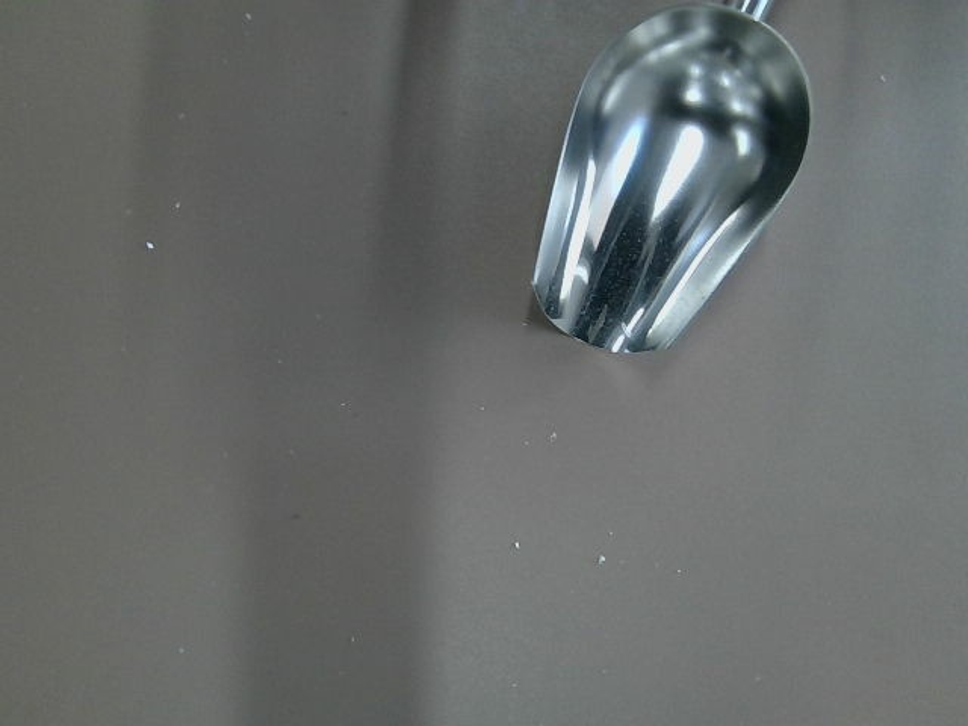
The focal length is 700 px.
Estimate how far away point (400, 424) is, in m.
0.331
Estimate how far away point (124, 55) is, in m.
0.330
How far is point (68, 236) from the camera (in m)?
0.332
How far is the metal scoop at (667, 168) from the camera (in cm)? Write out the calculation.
Real size ≈ 9.3 cm
Edges: (567, 138), (778, 203)
Size in pixels = √((778 - 567)² + (203 - 138)²) = 221 px
Depth = focal length · real size / size in pixels = 700 · 9.3 / 221 = 29.5 cm
